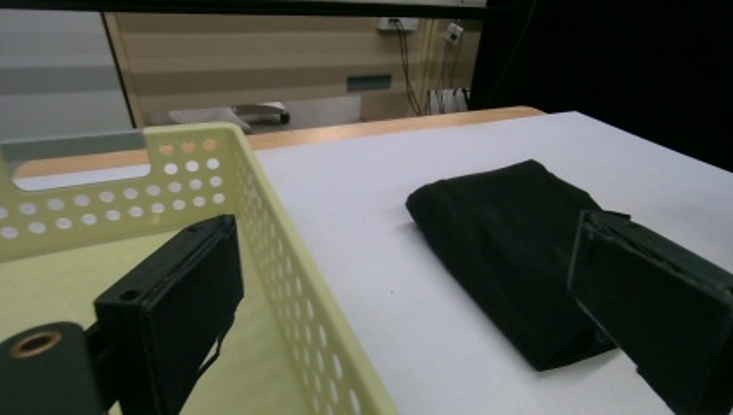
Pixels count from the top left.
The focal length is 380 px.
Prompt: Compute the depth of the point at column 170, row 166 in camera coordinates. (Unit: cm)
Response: 28.9 cm.

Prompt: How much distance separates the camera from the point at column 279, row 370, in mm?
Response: 206 mm.

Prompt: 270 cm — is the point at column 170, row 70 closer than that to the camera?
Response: Yes.

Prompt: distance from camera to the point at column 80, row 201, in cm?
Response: 26.8 cm.

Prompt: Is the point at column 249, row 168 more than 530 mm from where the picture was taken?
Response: No.

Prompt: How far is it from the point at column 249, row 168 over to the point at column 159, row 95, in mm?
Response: 1262 mm.

